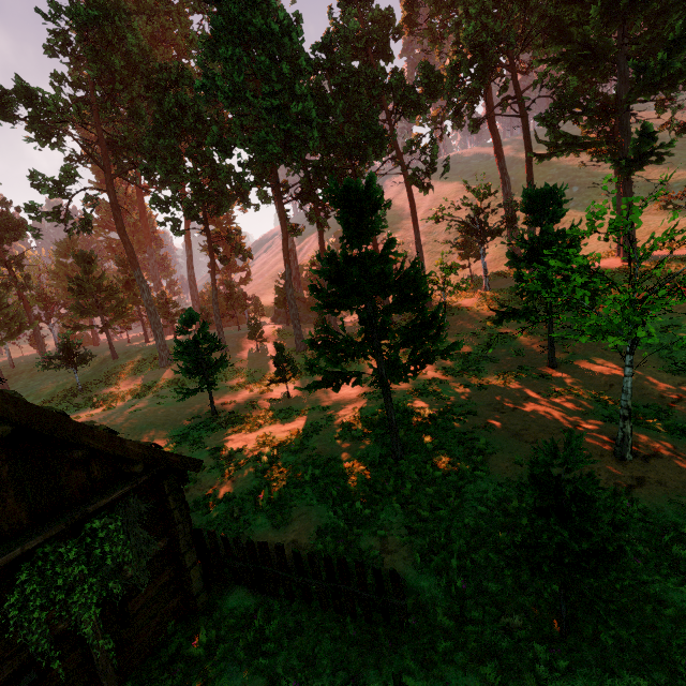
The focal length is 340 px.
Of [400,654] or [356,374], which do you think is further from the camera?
[356,374]

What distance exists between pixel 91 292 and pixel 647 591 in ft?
141

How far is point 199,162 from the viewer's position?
28.4 meters

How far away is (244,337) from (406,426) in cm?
2685

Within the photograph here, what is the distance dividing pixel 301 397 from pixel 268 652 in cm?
1471

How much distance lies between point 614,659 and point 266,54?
36.8m

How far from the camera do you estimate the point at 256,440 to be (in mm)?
15281

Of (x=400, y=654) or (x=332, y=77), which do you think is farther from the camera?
(x=332, y=77)

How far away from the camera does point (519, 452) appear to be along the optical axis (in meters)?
10.5

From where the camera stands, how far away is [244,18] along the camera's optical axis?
2395cm

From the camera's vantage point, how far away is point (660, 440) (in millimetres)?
11125

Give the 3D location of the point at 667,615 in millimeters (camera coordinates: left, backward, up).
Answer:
(-5639, -5965, -4744)

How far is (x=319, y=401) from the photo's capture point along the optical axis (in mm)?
19203

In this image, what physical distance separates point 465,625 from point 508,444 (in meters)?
6.03

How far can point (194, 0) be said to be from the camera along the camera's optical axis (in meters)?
33.9

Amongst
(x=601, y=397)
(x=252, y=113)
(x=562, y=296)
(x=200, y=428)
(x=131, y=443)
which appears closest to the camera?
(x=131, y=443)

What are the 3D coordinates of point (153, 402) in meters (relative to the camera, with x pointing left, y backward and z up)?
(13.17, -23.88, -4.14)

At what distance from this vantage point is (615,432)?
1169 centimetres

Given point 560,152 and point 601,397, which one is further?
point 560,152

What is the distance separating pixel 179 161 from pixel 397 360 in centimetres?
2798

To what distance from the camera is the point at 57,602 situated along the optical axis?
19.1 ft

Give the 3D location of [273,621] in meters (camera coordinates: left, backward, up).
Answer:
(1.44, -7.14, -5.79)

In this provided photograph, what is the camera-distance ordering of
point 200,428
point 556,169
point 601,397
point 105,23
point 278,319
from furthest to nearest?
point 556,169, point 278,319, point 105,23, point 200,428, point 601,397
